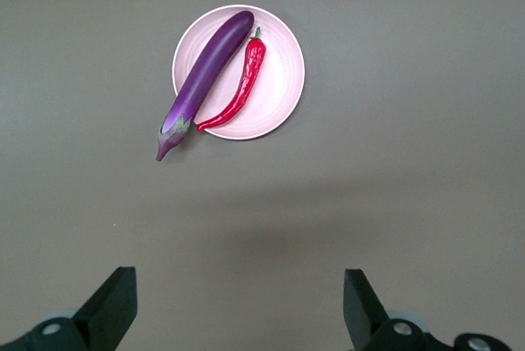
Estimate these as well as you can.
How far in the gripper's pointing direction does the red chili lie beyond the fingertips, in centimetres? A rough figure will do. Along the gripper's pointing direction, the red chili lies ahead of the fingertips by 37cm.
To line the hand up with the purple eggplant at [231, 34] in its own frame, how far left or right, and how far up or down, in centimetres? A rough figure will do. In the gripper's frame, pointing the fingers straight at the purple eggplant at [231, 34] calls for a shift of 4cm to the left and 19cm up.
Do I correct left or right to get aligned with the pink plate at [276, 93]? Relative to the gripper, the pink plate is on the right.
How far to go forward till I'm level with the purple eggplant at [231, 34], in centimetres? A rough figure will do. The along-axis distance from the fingertips to the purple eggplant works out to 35cm.
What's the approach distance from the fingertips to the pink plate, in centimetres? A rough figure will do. Projected onto the approach axis, the distance from the fingertips to the pink plate comes to 38cm.
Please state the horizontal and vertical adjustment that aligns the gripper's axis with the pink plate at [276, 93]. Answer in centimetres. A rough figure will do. Aligning the claw with the pink plate at [276, 93] in the end effector's frame takes 3cm to the right and 10cm up.
